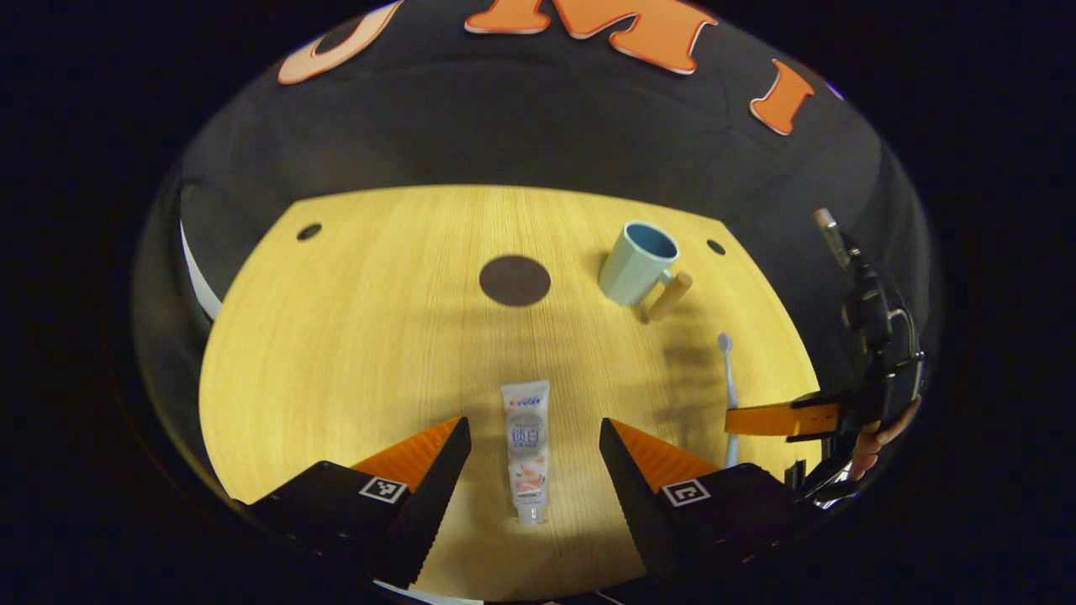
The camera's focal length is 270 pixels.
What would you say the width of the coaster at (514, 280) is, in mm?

87

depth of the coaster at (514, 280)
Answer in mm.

322

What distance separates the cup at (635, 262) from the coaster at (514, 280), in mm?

143

